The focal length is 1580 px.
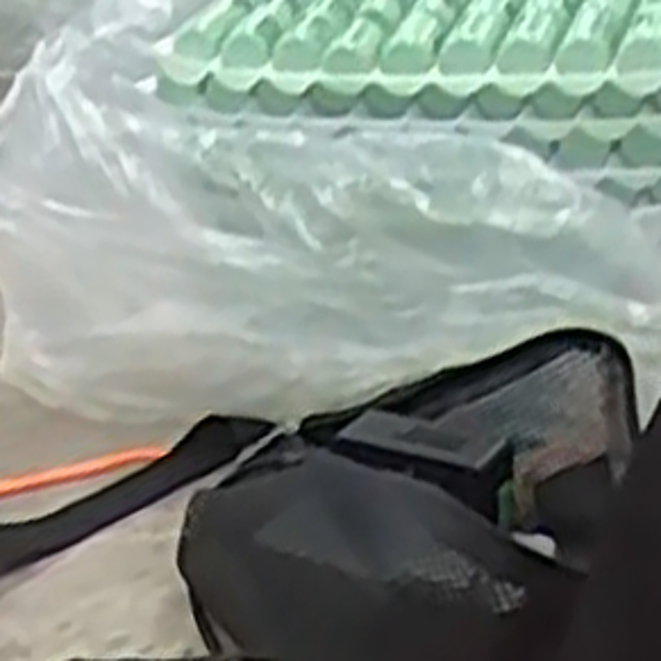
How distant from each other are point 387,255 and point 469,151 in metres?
0.067

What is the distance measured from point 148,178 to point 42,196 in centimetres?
7.7

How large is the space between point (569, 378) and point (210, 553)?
187 mm

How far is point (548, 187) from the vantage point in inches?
28.88

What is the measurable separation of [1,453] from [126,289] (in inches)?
5.21

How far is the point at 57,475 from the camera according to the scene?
0.858 m

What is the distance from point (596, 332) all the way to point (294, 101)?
0.214 m

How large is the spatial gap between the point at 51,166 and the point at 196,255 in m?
0.115

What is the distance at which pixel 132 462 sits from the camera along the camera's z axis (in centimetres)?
86.7

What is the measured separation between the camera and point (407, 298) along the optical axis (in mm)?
744

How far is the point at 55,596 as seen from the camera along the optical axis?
76.1 centimetres

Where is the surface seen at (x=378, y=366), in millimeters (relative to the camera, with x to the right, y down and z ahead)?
(23, 18, 778)

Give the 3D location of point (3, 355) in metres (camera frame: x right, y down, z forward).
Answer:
(-0.208, 0.016, 1.009)

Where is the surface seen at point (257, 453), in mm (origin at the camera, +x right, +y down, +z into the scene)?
(-37, 63, 805)

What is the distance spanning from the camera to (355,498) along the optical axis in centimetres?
72.2

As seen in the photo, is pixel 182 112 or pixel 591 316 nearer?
pixel 591 316

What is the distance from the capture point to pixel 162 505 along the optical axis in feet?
2.679

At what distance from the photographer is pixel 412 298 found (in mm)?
741

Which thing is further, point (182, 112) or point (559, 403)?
point (182, 112)

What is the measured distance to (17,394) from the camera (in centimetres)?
97.4
